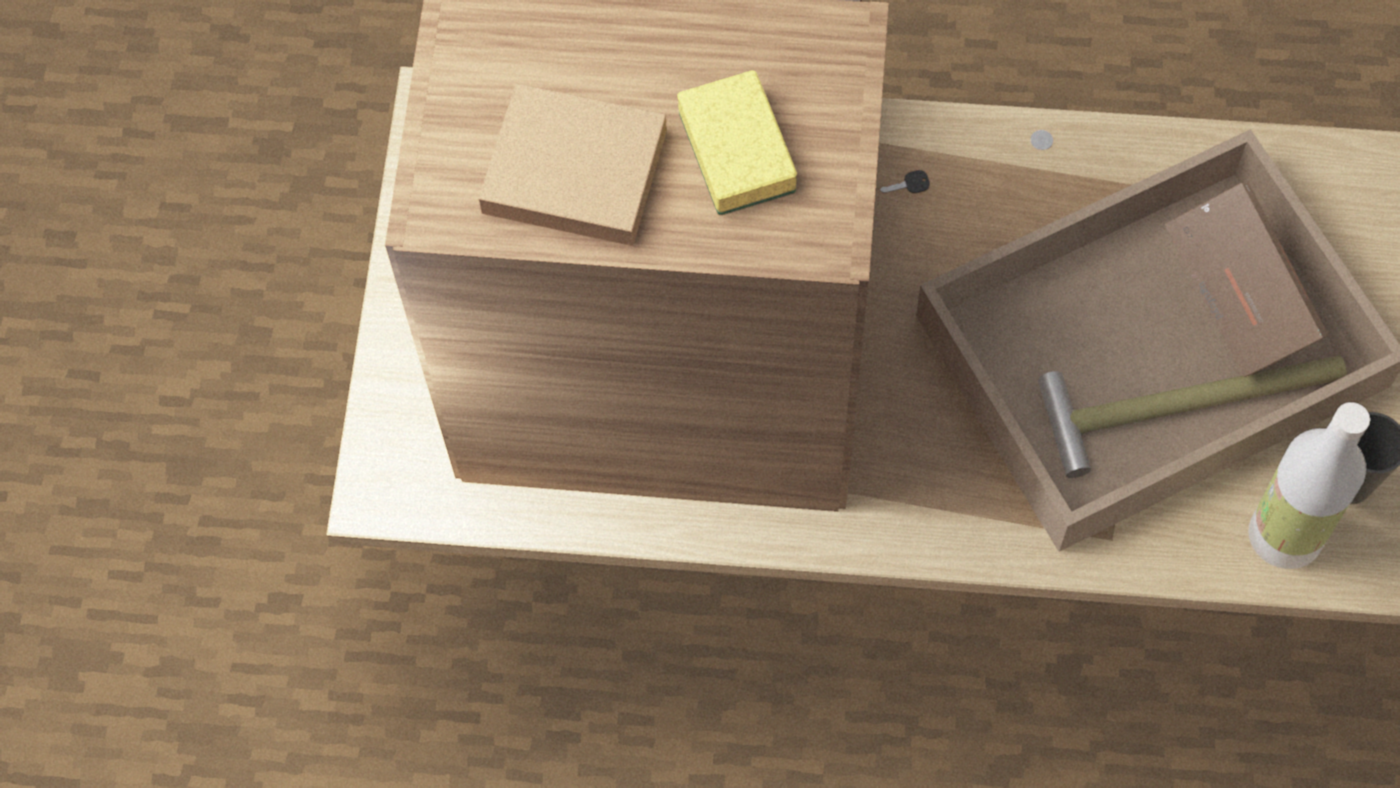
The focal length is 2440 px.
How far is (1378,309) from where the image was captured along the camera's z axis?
2588 mm

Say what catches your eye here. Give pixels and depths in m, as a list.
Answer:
- box (1246, 279): 2.491 m
- sponge (737, 143): 2.041 m

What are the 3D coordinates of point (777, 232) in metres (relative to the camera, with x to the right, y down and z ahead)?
(0.065, -0.135, 2.044)

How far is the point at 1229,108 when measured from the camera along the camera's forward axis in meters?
3.393

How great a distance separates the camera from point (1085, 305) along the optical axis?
259.3 cm

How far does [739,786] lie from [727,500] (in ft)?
2.093

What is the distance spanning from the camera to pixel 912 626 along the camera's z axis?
3.099 meters

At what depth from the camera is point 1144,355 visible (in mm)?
2568

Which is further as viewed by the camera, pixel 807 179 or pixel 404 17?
pixel 404 17

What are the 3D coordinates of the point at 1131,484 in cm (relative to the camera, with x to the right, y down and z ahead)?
(43.0, 9.0, 243.3)

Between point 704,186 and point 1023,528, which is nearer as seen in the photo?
point 704,186

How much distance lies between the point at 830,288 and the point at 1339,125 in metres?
1.578

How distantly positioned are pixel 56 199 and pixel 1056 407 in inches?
60.81

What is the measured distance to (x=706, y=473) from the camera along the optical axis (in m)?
2.443

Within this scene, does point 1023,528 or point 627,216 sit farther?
point 1023,528

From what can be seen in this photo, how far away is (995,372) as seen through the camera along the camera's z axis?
2.564 m

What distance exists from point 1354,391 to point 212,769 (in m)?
1.466

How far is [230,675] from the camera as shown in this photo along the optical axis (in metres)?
3.091
